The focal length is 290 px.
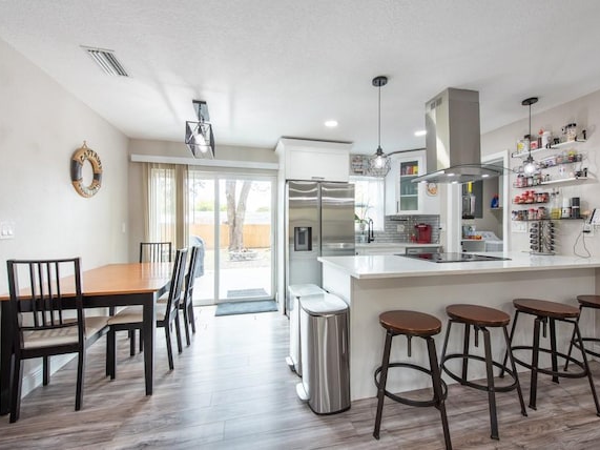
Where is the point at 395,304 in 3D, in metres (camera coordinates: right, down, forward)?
(0.70, 0.58, 2.06)

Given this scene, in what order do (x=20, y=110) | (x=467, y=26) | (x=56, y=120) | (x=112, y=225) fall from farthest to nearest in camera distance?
(x=112, y=225), (x=56, y=120), (x=20, y=110), (x=467, y=26)

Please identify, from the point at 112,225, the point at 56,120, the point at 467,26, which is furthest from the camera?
the point at 112,225

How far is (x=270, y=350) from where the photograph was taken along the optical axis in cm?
284

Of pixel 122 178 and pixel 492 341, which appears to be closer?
pixel 492 341

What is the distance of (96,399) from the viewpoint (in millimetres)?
2101

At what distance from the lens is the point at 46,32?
1873 millimetres

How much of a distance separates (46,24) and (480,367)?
3834 millimetres

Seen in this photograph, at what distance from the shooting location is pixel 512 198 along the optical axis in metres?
3.31

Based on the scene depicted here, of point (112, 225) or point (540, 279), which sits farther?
point (112, 225)

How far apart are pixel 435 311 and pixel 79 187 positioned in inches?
134

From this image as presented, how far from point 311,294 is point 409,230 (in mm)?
3301

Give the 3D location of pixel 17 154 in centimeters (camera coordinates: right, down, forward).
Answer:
(-202, -51, 212)

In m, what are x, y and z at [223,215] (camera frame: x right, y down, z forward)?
(-1.19, -0.16, 4.53)

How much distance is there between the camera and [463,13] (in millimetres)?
1617

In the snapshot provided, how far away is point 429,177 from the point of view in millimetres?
2651

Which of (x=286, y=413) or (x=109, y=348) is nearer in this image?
(x=286, y=413)

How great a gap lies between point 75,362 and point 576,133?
523 centimetres

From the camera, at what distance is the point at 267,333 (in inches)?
129

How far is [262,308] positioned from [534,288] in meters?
3.23

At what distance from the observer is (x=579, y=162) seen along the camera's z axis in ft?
8.79

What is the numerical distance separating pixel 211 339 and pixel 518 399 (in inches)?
109

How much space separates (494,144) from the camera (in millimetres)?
3577
